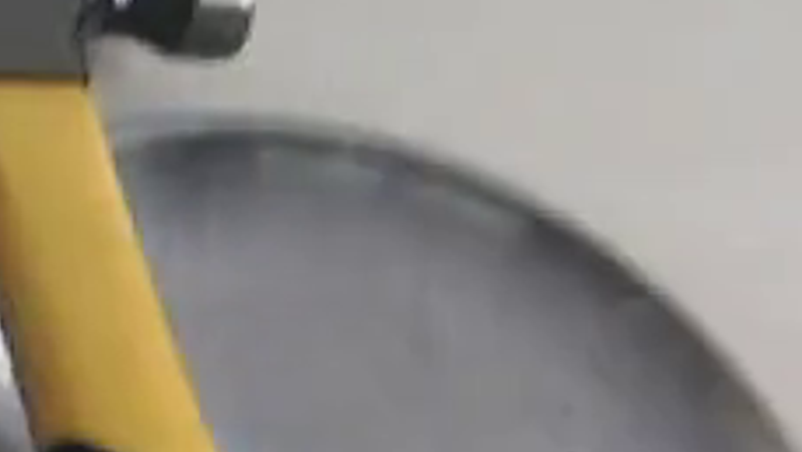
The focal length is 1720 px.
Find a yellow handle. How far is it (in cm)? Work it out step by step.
Pixel: (54, 233)
Edge pixels: (20, 377), (168, 323)
Span in pixels = sqrt((168 - 20)^2 + (377 - 323)^2) = 158 px
Physical span: about 2.4 cm
Distance from the camera = focal length * physical span / span in pixels = 1720 * 2.4 / 158 = 26.1 cm
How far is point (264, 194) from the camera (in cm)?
32.0
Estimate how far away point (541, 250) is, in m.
0.347
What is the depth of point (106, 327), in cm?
26.5
